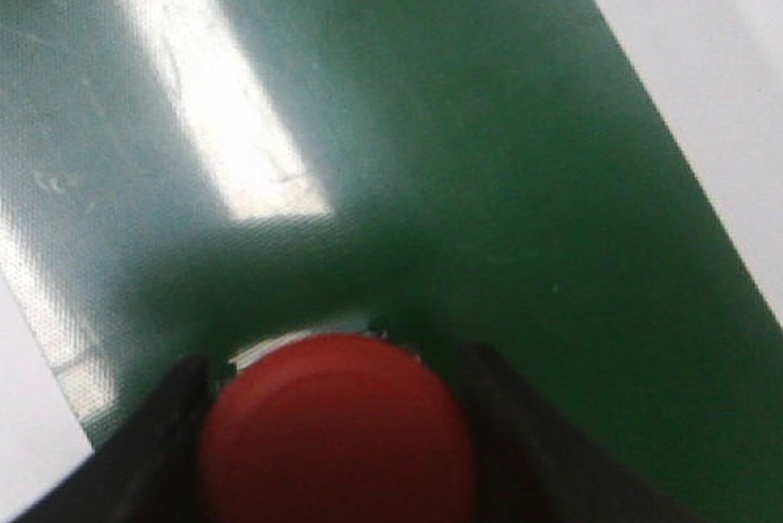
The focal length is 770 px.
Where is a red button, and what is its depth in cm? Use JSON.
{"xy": [337, 455], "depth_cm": 9.4}
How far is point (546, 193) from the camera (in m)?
0.179
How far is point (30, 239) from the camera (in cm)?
17.4
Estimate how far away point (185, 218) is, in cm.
17.6
